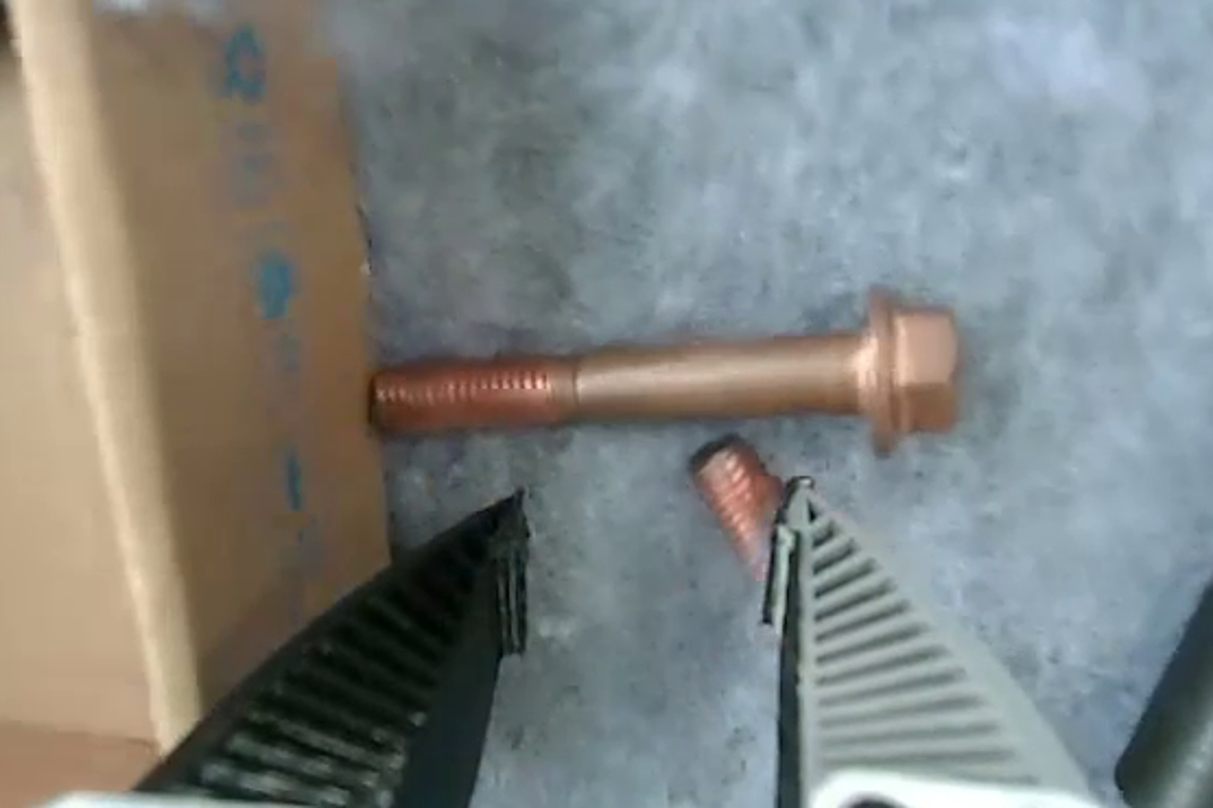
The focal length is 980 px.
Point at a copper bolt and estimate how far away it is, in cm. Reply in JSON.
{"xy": [667, 381], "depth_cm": 12.3}
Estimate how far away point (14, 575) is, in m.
0.17
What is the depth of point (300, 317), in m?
0.11
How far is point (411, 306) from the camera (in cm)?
13.4
